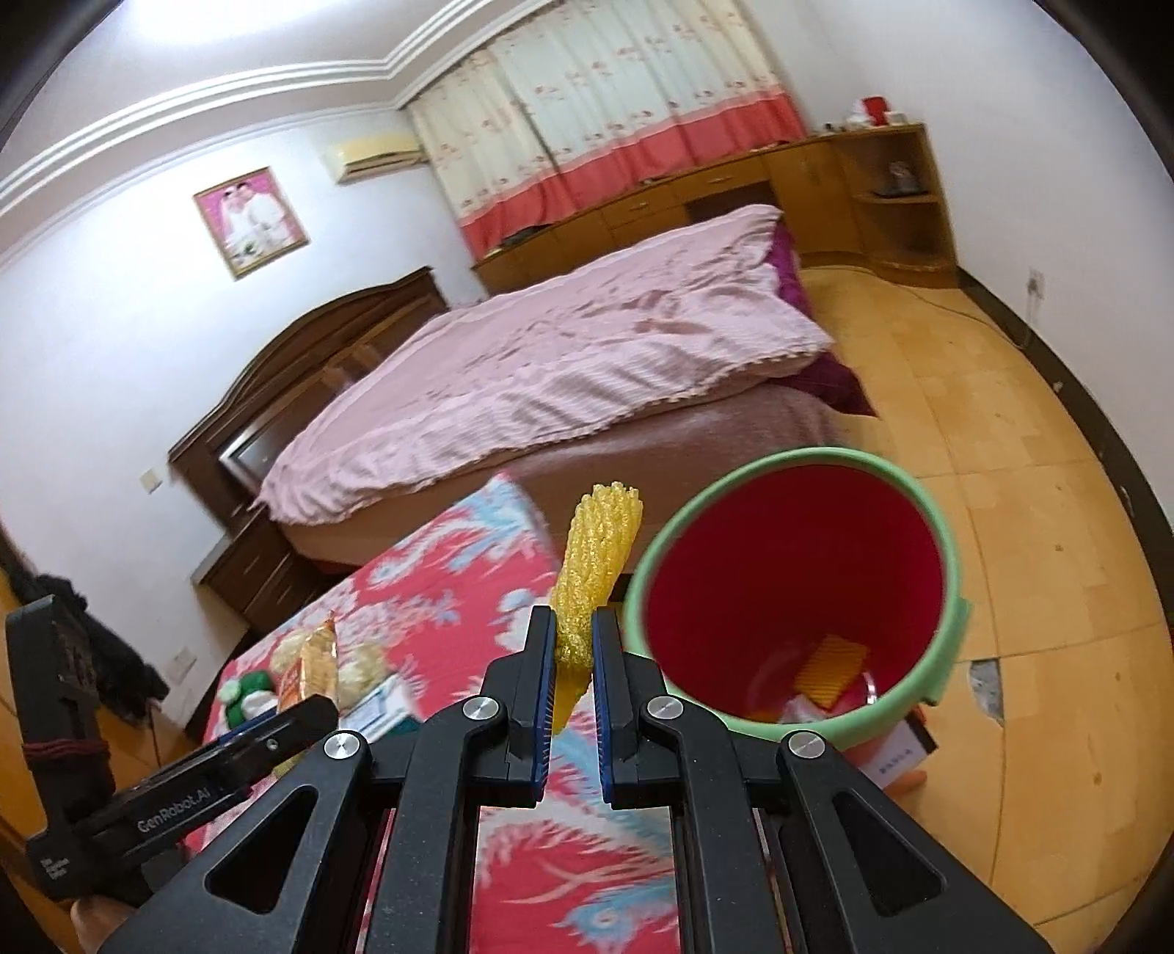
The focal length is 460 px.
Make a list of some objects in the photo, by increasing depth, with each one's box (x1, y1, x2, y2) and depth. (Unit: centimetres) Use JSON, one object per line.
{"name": "snack package", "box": [274, 614, 338, 778], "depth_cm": 18.4}
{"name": "snack package", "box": [338, 642, 391, 714], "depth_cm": 32.8}
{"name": "snack package", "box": [269, 629, 310, 687], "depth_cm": 38.2}
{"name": "green bucket", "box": [624, 448, 970, 750], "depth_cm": 39.3}
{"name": "bed", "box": [171, 225, 869, 567], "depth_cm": 69.0}
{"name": "pink blanket", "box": [258, 205, 831, 525], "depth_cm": 73.1}
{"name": "brown wooden nightstand", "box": [192, 509, 330, 638], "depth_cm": 148.9}
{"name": "wooden corner shelf", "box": [870, 250, 955, 272], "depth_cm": 157.7}
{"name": "framed wedding photo", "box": [194, 168, 309, 279], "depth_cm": 165.2}
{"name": "white air conditioner", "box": [326, 132, 427, 183], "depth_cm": 205.0}

